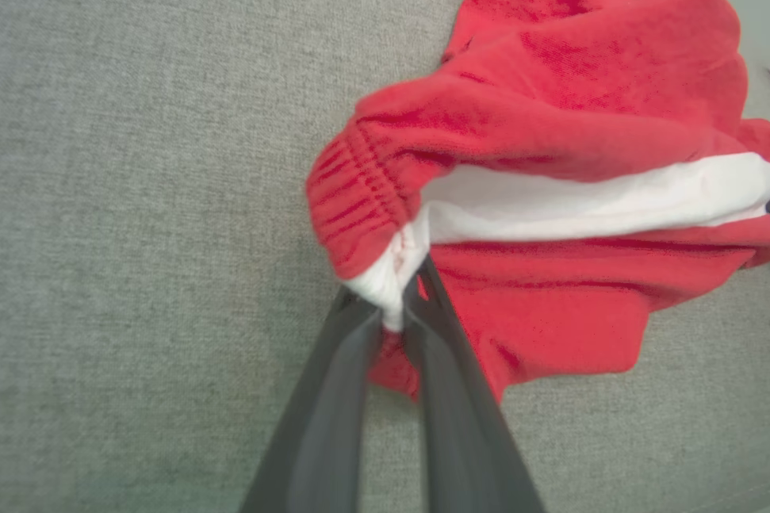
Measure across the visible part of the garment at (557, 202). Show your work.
Actual size: about 17.4 cm
Endpoints: (461, 7), (635, 360)
Size in the image = sqrt((635 - 461)^2 + (360 - 7)^2) = 394 px
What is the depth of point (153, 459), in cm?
9.3
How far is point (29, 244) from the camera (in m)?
0.096
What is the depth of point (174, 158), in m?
0.115
